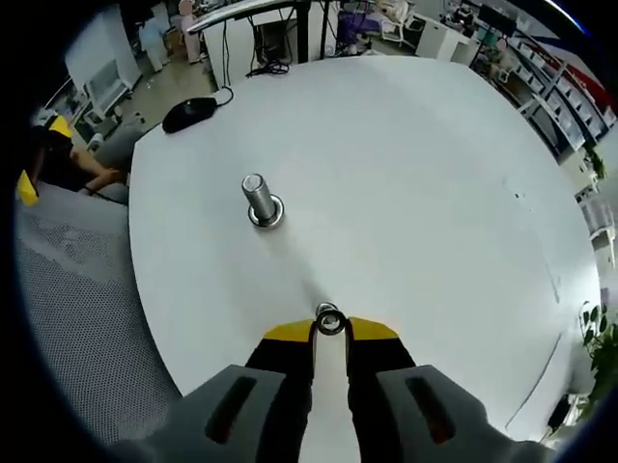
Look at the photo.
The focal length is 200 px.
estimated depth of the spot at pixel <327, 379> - 15.8 cm
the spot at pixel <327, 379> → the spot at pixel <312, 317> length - 6.7 cm
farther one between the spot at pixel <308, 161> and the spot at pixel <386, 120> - the spot at pixel <386, 120>
